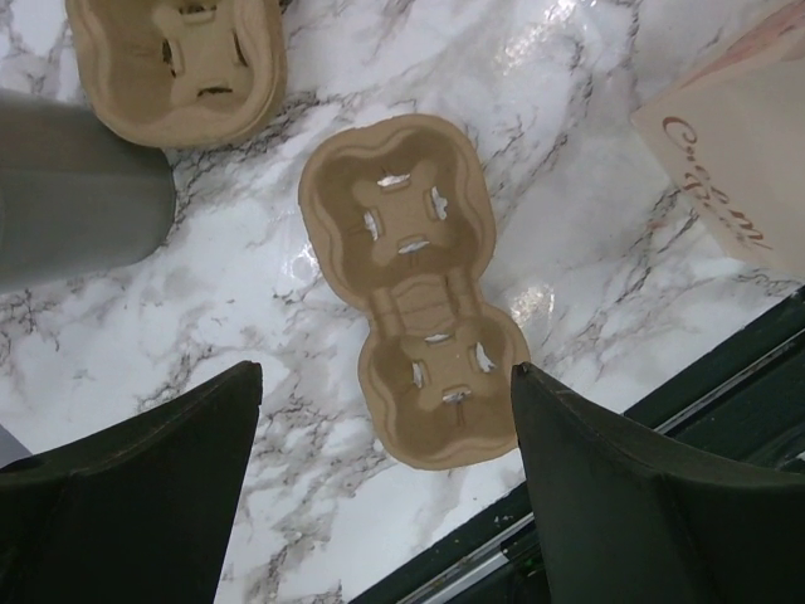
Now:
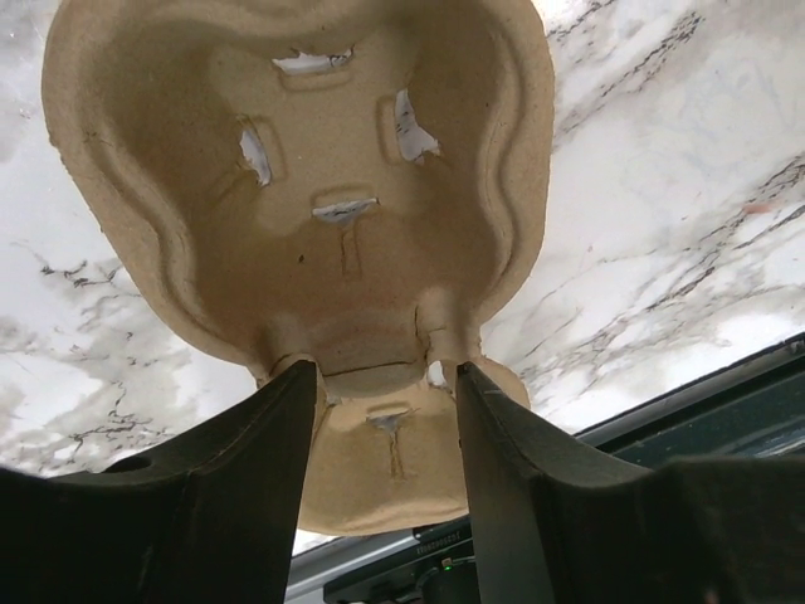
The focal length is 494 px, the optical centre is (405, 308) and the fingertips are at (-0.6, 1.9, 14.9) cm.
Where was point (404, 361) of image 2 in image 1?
[441, 303]
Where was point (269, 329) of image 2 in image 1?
[374, 295]
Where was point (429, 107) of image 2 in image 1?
[441, 187]
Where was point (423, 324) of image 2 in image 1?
[452, 288]
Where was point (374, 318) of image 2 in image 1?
[424, 279]
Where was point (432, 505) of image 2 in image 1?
[484, 441]
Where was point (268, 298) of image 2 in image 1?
[375, 283]
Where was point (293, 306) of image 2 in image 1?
[386, 280]
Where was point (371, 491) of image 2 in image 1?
[444, 437]
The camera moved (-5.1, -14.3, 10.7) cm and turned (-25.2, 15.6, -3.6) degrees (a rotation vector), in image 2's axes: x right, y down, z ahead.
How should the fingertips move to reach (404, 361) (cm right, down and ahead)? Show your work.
Match in image 1: (441, 303)
Lens distortion: small
With the camera's turn undone = (441, 303) rotated by (25.2, -15.6, 3.6) degrees = (307, 64)
Shift in y = 64 - 361 = -297 px
Pixels from centre = 64 - 308 = -244 px
Depth = (focal length * move down - pixels from centre * move ahead) / shift = (494 * (-14.3) - (-244) * 10.7) / (-297) = (-7064.2 - (-2610.8)) / (-297) = -4453.4 / (-297) = 15.0 cm
Right of the camera = (x - centre x) * depth / focal length = (404 - 405) * 15.0 / 494 = 0.0 cm
Down from the camera = (y - centre y) * depth / focal length = (361 - 308) * 15.0 / 494 = 1.6 cm
From the fingertips = (right, down, depth) - fingertips = (0.0, 1.6, 15.0) - (-0.6, 1.9, 14.9) = (0.6, -0.3, 0.1) cm
Between the fingers? yes
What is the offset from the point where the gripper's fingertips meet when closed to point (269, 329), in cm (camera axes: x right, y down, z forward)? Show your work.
Match in image 1: (374, 295)
Lens distortion: small
With the camera's turn undone = (374, 295) rotated by (25.2, -15.6, 3.6) degrees = (227, 42)
Shift in y = 42 - 329 = -287 px
Pixels from centre = 42 - 308 = -266 px
Depth = (focal length * move down - pixels from centre * move ahead) / shift = (494 * (-14.3) - (-266) * 10.7) / (-287) = (-7064.2 - (-2846.2)) / (-287) = -4218 / (-287) = 14.7 cm
Right of the camera = (x - centre x) * depth / focal length = (269 - 405) * 14.7 / 494 = -4.0 cm
Down from the camera = (y - centre y) * depth / focal length = (329 - 308) * 14.7 / 494 = 0.6 cm
From the fingertips = (right, down, depth) - fingertips = (-4.0, 0.6, 14.7) - (-0.6, 1.9, 14.9) = (-3.4, -1.3, -0.2) cm
Between the fingers? maybe
